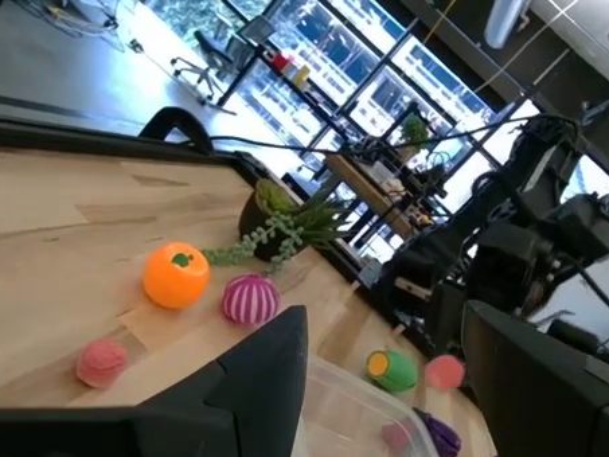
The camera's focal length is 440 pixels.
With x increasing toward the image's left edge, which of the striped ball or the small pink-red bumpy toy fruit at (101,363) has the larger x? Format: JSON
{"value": "the small pink-red bumpy toy fruit"}
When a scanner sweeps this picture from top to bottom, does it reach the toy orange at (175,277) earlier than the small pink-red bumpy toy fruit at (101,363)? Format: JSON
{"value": "yes"}
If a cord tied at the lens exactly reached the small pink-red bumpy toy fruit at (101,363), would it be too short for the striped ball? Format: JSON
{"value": "yes"}
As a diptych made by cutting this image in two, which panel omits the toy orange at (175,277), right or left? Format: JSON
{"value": "right"}
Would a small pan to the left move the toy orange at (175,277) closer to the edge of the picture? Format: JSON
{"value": "no"}
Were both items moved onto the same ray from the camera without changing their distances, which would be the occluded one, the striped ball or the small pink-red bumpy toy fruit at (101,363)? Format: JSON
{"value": "the striped ball"}
